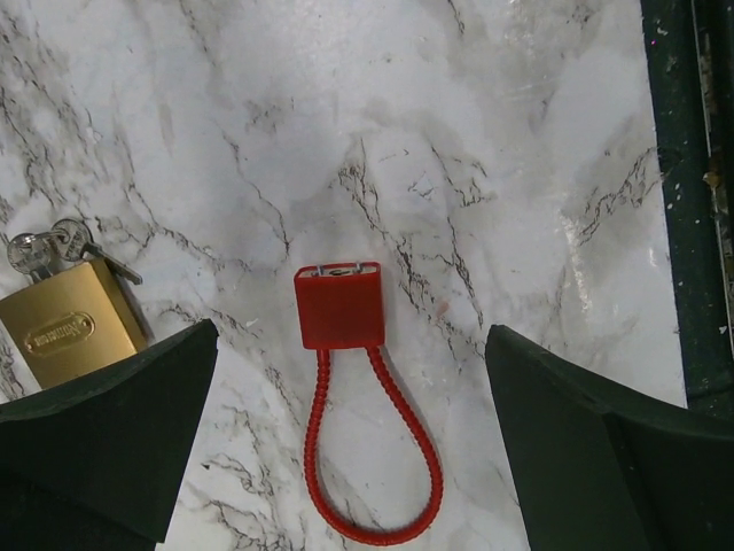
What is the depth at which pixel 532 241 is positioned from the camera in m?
0.177

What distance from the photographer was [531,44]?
0.161 meters

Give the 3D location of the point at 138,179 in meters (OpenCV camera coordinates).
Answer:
(-0.099, -0.043, 0.190)

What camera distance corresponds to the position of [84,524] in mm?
82

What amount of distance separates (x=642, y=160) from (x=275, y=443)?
0.197 m

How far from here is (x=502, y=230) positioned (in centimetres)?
17.8

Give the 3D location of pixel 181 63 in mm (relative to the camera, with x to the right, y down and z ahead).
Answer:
(-75, -86, 176)

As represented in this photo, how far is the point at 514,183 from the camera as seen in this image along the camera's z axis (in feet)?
0.567

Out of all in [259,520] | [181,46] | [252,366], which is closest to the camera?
[181,46]

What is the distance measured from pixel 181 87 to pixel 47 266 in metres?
0.104

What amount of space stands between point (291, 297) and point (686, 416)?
148 millimetres

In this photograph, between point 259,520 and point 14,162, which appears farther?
point 259,520

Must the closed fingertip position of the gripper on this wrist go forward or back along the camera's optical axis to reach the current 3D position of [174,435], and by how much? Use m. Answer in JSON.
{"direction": "back", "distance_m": 0.030}

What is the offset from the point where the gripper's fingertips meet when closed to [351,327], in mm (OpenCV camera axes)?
(-1, -1, 25)

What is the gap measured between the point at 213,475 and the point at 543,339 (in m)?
0.170

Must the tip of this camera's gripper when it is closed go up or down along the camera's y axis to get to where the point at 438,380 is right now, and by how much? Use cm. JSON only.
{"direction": "down", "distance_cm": 2.5}

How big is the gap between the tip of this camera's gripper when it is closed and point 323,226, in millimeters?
56

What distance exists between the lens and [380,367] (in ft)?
0.624

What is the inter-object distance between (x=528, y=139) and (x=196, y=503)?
23.1 centimetres

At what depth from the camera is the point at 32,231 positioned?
0.202 m

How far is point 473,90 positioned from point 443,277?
0.237 ft

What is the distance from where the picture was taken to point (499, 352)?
0.449ft

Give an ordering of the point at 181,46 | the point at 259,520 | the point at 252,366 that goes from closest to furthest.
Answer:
the point at 181,46 < the point at 252,366 < the point at 259,520

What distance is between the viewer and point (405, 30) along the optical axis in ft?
0.540

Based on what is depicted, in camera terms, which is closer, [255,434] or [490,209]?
[490,209]

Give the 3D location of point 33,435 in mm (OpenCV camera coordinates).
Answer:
(-52, 24, 69)

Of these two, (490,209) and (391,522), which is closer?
(490,209)
